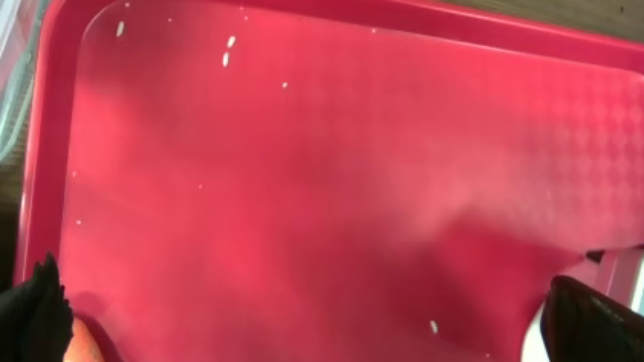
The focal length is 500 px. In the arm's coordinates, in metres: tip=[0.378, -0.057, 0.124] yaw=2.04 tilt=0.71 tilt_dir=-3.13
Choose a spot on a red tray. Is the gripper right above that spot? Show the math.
Red tray: pixel (314, 208)
Where the gripper would land: (195, 251)
Gap right in the picture ≈ 0.056 m
Gap up in the picture ≈ 0.020 m
Picture right, in the arm's axes = (cos(yaw), sin(yaw)) = (cos(2.04), sin(2.04)) = (-0.452, 0.892)
Picture up, in the arm's axes = (-sin(yaw), cos(yaw)) = (-0.892, -0.452)
Move = gap right × picture right + gap up × picture up = 0.056 × (-0.452, 0.892) + 0.020 × (-0.892, -0.452) = (-0.043, 0.041) m
Target = tip + move = (0.378, -0.057) + (-0.043, 0.041) = (0.335, -0.016) m
Length of the move = √((-0.043)² + 0.041²) = 0.059 m
Lined up (within 0.02 m)? 0.059 ≥ 0.02, so no
